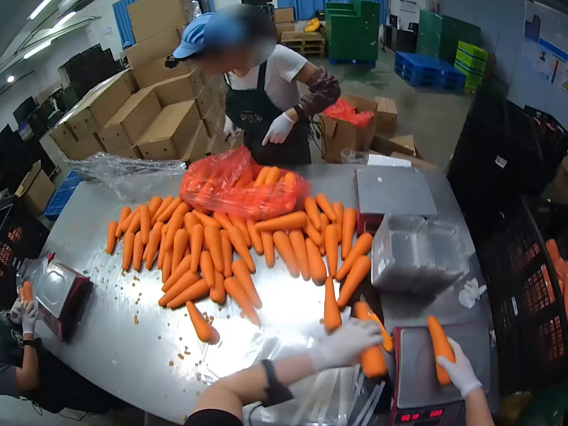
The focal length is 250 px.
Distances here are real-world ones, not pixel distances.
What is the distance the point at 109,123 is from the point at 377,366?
157.9cm

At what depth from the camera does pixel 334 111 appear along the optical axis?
1964mm

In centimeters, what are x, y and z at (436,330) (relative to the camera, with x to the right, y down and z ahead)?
(37.2, 28.7, 47.3)

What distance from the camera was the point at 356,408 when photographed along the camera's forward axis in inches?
19.49

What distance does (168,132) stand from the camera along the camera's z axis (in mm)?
1185

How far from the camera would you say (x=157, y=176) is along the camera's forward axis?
46.14 inches

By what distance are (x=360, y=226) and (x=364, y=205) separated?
7.5 cm

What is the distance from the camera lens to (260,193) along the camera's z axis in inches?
36.77

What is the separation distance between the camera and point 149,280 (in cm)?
84.0

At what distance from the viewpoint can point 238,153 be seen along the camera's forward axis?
98.6 centimetres

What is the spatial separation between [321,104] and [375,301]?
72.9 cm

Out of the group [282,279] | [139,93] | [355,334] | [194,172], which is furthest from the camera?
[139,93]

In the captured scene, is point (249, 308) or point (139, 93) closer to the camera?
point (249, 308)

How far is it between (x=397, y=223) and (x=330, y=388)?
510 mm

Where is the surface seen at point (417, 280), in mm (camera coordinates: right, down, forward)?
(372, 186, 605)

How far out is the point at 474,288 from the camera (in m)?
0.65

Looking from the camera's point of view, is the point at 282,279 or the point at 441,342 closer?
the point at 441,342

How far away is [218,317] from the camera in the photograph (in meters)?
0.73

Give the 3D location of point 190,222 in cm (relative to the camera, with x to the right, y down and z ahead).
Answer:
(-35.8, 3.4, 89.8)

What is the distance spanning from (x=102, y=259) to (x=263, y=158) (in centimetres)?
90.8

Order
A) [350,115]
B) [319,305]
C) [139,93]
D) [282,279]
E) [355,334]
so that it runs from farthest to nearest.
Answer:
[350,115] > [139,93] > [282,279] > [319,305] > [355,334]

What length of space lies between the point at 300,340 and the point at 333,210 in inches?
18.75

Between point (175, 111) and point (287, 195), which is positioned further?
point (175, 111)
